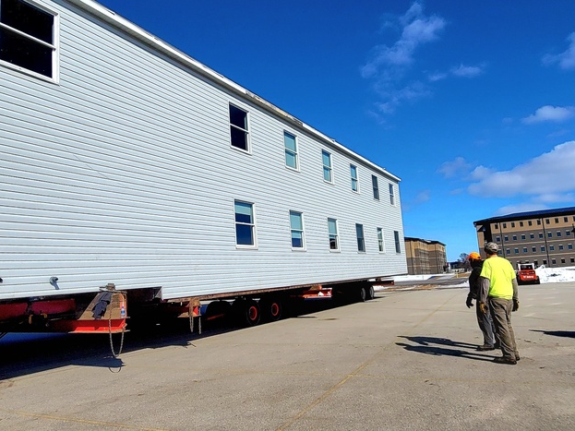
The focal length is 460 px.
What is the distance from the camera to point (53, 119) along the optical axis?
26.7ft

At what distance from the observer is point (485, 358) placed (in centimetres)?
675

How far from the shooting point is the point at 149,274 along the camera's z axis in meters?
9.43

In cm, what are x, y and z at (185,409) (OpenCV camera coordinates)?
(-112, 213, 512)

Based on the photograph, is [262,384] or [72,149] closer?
[262,384]

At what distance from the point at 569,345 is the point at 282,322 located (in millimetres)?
7935

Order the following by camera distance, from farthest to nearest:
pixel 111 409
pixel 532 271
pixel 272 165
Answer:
pixel 532 271 → pixel 272 165 → pixel 111 409

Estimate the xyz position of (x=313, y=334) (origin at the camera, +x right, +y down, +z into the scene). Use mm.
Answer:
(598, 2717, 10576)

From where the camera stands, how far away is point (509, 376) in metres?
5.70

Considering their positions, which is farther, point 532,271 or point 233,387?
point 532,271

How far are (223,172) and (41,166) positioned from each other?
15.7ft

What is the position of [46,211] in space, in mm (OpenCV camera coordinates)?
(-4009, -62, 7819)

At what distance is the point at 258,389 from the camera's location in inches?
228

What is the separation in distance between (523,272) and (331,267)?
69.4 ft

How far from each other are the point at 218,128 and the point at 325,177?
251 inches

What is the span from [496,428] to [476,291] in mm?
3966

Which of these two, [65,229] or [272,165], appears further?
[272,165]

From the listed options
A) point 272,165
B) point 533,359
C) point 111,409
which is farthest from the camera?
point 272,165

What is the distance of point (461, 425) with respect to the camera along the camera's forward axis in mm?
4093

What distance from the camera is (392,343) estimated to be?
8515mm

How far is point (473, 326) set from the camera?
1034 centimetres

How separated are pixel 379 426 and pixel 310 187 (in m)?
12.3

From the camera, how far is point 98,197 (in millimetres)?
8679
